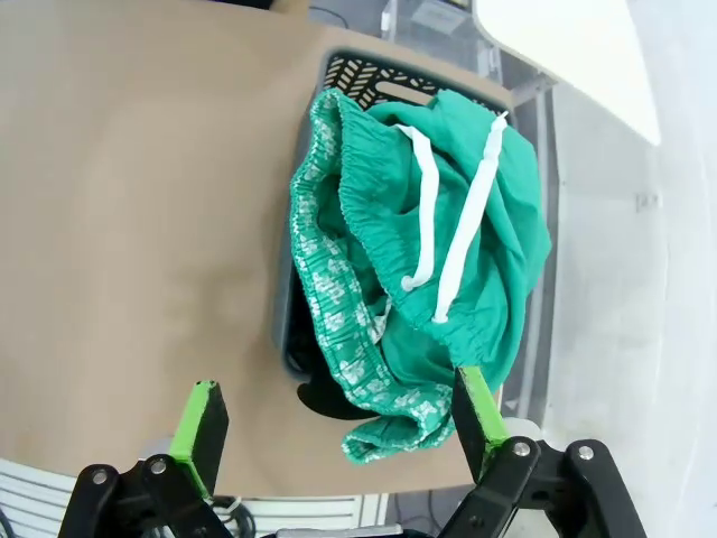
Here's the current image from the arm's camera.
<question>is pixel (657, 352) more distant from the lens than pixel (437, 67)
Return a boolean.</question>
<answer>true</answer>
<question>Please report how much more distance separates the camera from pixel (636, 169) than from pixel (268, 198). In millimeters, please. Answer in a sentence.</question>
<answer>Pixel (636, 169) is farther by 857 mm.</answer>
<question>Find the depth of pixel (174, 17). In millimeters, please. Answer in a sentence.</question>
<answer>That's 399 mm.</answer>
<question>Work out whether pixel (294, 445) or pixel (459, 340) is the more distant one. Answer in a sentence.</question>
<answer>That would be pixel (294, 445).</answer>
